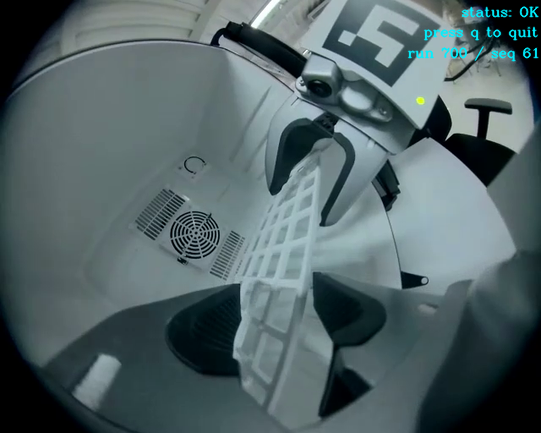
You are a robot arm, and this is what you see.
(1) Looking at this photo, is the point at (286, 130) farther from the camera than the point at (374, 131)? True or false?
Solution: true
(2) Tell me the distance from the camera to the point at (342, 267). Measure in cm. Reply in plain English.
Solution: Estimated at 21.0 centimeters.
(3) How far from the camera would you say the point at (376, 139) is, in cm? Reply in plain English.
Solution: 6.5 centimeters, roughly.
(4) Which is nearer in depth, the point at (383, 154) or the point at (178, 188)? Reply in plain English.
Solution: The nearer one is the point at (383, 154).
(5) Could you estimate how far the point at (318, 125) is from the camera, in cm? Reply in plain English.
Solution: Depth: 9.0 centimeters.
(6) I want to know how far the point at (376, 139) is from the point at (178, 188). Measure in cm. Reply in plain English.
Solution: Estimated: 26.8 centimeters.
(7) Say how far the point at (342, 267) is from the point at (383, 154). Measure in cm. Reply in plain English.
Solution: Looks like 20.8 centimeters.
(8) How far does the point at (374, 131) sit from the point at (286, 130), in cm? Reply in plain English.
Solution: About 7.1 centimeters apart.
